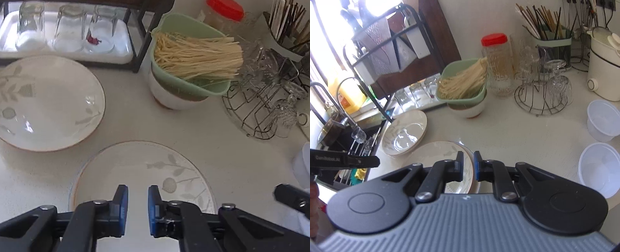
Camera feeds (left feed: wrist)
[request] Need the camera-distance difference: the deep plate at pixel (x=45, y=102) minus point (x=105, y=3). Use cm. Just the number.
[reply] -5
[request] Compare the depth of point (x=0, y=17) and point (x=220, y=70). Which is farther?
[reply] point (x=0, y=17)
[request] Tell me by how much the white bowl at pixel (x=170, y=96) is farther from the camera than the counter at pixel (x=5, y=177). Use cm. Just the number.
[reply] 11
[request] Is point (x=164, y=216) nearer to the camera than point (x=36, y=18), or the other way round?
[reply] point (x=164, y=216)
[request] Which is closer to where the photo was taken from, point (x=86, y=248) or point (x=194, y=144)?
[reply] point (x=86, y=248)
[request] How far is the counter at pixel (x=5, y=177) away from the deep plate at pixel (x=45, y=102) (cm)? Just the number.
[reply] 14
